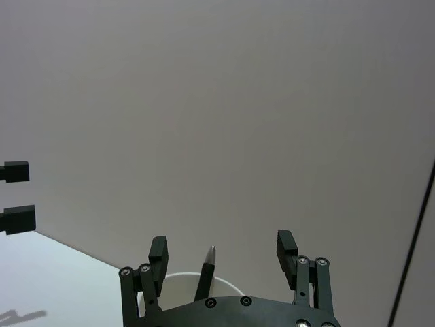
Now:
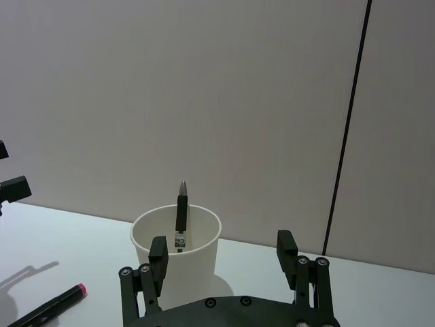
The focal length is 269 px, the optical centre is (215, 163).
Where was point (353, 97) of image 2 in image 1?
[433, 181]
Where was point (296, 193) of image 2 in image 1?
[345, 287]
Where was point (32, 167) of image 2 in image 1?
[56, 195]
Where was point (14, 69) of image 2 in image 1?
[67, 97]
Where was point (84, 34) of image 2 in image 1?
[140, 73]
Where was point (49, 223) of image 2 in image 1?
[53, 260]
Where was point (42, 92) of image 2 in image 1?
[86, 123]
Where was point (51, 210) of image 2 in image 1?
[60, 244]
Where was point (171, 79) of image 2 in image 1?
[218, 129]
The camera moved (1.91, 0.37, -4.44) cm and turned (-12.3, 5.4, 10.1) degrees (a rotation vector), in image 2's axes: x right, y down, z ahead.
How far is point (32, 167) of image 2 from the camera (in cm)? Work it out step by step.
In image 1: (56, 195)
Lens distortion: small
Without the rotation = (56, 195) rotated by (12.3, -5.4, -10.1) degrees = (26, 169)
Disparity in x = 26 - 32 = -6 px, too small to triangulate
Estimated depth ~ 50.1 cm
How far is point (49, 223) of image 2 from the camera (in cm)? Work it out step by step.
In image 1: (53, 260)
Lens distortion: small
Without the rotation = (53, 260) rotated by (12.3, -5.4, -10.1) degrees = (43, 231)
Disparity in y = 231 - 223 = 8 px, too small to triangulate
Estimated depth ~ 47.0 cm
